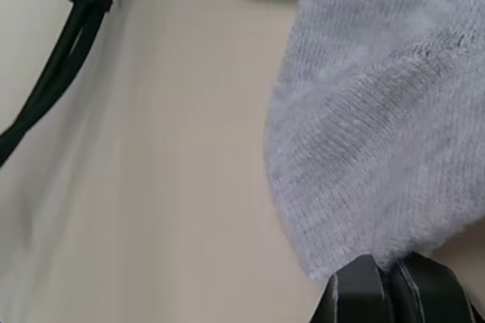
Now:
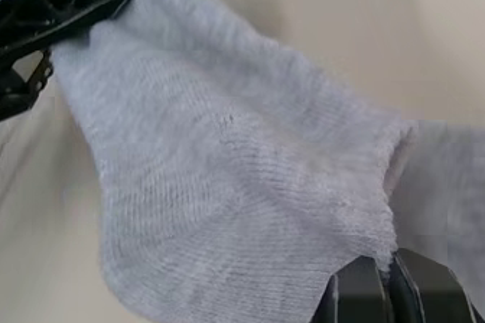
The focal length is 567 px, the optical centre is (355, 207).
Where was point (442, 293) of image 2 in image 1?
on the gripper
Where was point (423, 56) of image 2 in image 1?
out of view
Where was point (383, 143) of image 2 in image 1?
moved
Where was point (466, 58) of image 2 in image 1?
out of view
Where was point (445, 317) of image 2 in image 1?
on the gripper
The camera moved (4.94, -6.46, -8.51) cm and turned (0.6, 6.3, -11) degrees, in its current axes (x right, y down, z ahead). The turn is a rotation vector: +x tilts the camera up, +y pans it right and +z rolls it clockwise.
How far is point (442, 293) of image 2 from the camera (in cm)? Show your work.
Same point in image 1: it moves with the camera, so can't triangulate
Estimated depth ≈ 7.4 cm
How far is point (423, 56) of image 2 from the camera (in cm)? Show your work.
Same point in image 1: out of view, so can't triangulate
Estimated depth ≈ 19.3 cm
